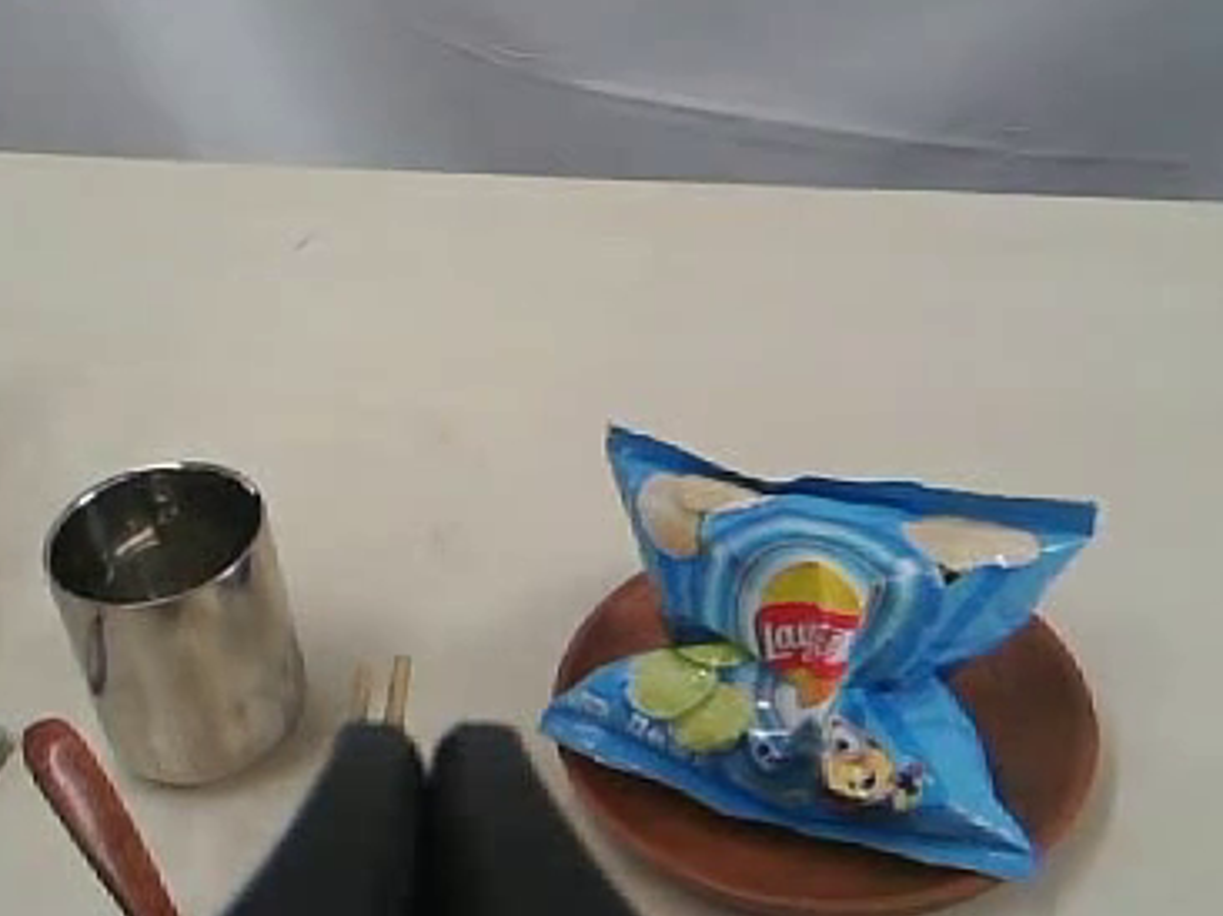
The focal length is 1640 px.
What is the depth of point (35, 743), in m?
0.41
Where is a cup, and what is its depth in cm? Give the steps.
Location: (162, 559)
Edges: (138, 468), (213, 777)
Size in the image = √((213 - 138)² + (777 - 468)²) = 318 px
Actual size ≈ 9.8 cm
Depth = focal length × actual size / size in the image = 1640 × 9.8 / 318 = 50.5 cm
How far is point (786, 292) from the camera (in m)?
0.67
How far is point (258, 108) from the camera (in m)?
1.14
